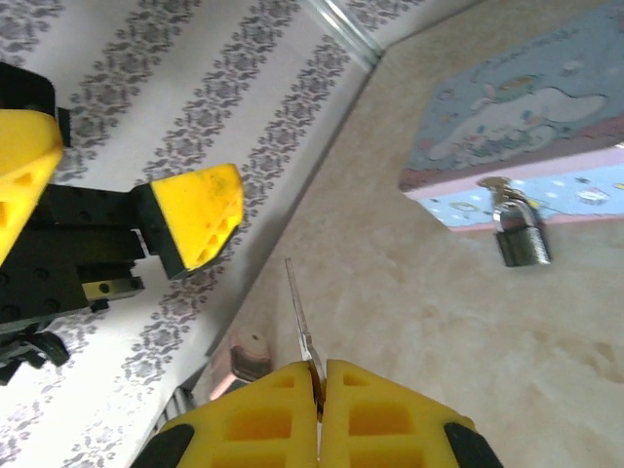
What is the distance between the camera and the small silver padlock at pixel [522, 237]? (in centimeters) Its depth is about 27 centimeters.
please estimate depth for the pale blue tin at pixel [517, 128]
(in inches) Roughly 10 inches.
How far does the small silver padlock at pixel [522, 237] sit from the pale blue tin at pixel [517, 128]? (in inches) Around 3 inches, point to point.
